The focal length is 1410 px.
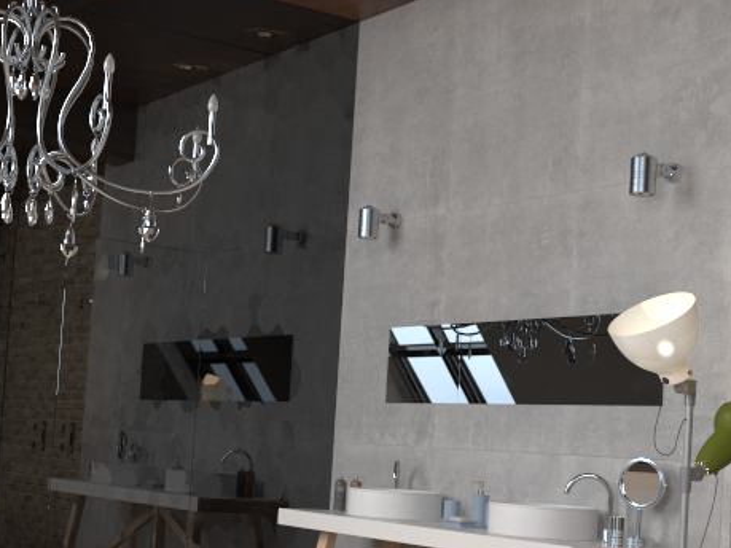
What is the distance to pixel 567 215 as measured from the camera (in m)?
6.18

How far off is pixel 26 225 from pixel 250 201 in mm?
1230

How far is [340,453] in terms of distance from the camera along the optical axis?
7365mm

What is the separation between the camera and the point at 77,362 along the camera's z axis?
6614 millimetres

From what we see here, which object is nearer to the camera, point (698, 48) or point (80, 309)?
point (698, 48)

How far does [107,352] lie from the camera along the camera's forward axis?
6.71 m

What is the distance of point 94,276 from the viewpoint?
22.0ft

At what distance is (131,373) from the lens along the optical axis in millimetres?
6776

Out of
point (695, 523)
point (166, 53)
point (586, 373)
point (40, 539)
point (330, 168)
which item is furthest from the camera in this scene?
point (330, 168)

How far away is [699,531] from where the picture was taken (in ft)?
17.6

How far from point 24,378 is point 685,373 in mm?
3424

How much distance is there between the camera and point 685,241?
221 inches

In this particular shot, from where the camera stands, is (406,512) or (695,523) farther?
(406,512)

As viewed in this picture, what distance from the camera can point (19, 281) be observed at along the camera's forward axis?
6.48 metres

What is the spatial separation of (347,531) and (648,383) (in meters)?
1.51

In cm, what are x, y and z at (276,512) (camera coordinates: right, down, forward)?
(-46, 122, 719)

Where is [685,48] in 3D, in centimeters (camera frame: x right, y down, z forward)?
(126, -89, 575)

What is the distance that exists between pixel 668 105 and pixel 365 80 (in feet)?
7.23

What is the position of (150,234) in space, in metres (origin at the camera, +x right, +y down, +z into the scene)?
(-0.78, -0.14, 5.13)

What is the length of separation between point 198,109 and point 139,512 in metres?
2.02

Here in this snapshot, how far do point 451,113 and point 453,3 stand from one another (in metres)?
0.55

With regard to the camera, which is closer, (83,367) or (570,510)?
(570,510)

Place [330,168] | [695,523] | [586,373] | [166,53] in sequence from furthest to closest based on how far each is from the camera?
[330,168], [166,53], [586,373], [695,523]
